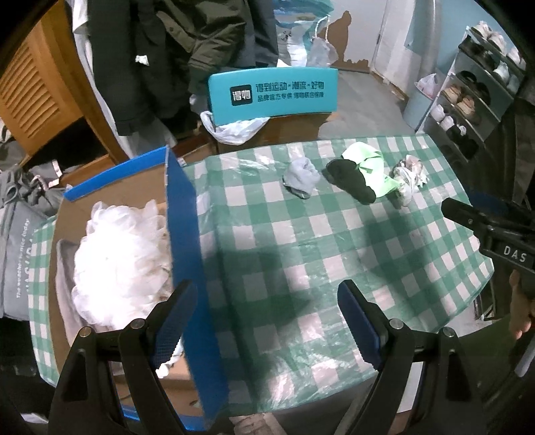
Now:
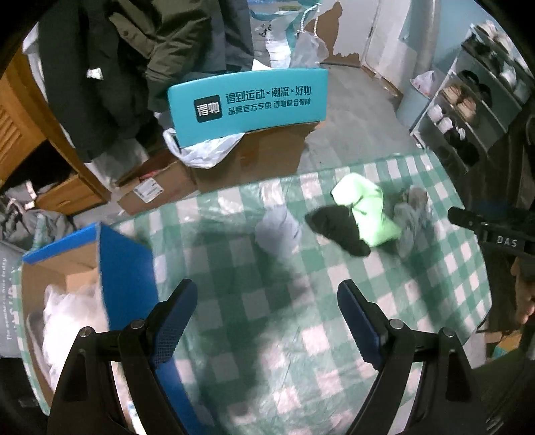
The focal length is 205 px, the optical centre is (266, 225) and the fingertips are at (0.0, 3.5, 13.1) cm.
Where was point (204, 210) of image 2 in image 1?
[242, 161]
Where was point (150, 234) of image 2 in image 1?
[195, 178]
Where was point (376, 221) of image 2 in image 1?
[379, 176]
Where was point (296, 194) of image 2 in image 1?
[314, 154]
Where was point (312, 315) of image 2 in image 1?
[331, 245]
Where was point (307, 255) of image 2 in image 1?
[325, 199]
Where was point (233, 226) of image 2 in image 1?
[265, 173]
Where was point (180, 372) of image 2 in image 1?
[211, 295]
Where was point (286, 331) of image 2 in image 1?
[309, 255]
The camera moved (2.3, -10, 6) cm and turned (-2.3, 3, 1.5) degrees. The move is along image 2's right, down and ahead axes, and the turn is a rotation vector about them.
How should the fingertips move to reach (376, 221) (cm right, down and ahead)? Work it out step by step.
Match in image 1: (379, 176)
Lens distortion: too large to triangulate
Depth ≈ 28.2 cm
Right of the camera ≈ 16.7 cm
Down from the camera ≈ -0.7 cm
Offset = (right, down, depth) - fingertips = (16.7, -0.7, 28.2) - (0.0, 3.5, 13.1) = (16.7, -4.2, 15.1) cm
If I closed now, would that point be between the fingertips? no
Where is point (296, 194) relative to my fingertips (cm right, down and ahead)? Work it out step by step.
Match in image 1: (314, 154)
Lens distortion: too large to triangulate
Depth ≈ 28.8 cm
Right of the camera = (x - centre x) * depth / focal length = (296 - 266) * 28.8 / 205 = 4.2 cm
Down from the camera = (y - centre y) * depth / focal length = (194 - 225) * 28.8 / 205 = -4.4 cm
Offset = (right, down, depth) - fingertips = (4.2, -4.4, 28.8) - (0.0, 3.5, 13.1) = (4.2, -7.9, 15.7) cm
If I closed now, would that point be between the fingertips? no
